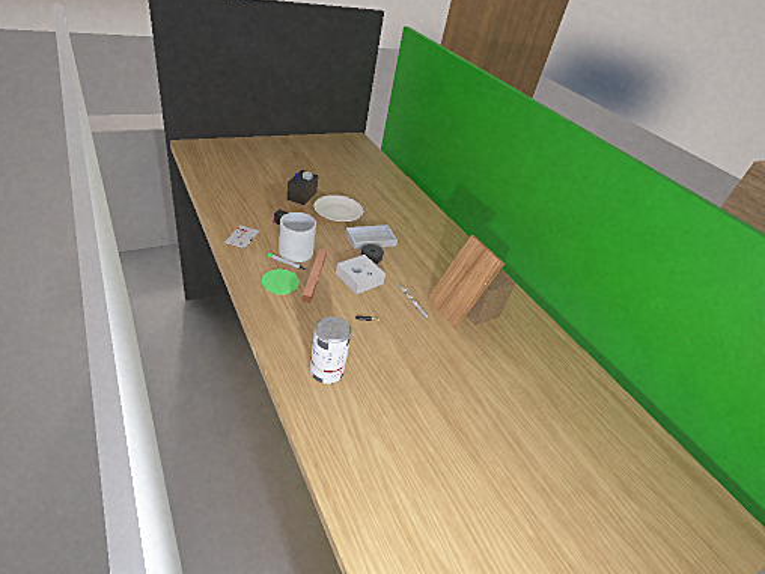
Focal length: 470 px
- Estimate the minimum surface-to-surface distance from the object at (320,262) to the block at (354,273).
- 3.6 centimetres
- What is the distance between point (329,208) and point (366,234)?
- 15.4 centimetres
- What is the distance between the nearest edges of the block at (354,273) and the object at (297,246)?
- 8.1 centimetres
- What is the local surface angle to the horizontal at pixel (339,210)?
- 1°
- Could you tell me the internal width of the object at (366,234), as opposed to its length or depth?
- 6.4 centimetres
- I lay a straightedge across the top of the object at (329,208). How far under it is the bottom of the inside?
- 1.3 centimetres
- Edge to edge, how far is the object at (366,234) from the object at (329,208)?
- 3.5 centimetres
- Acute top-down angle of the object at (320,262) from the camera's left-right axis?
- 84°
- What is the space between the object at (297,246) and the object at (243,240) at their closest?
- 7.4 centimetres
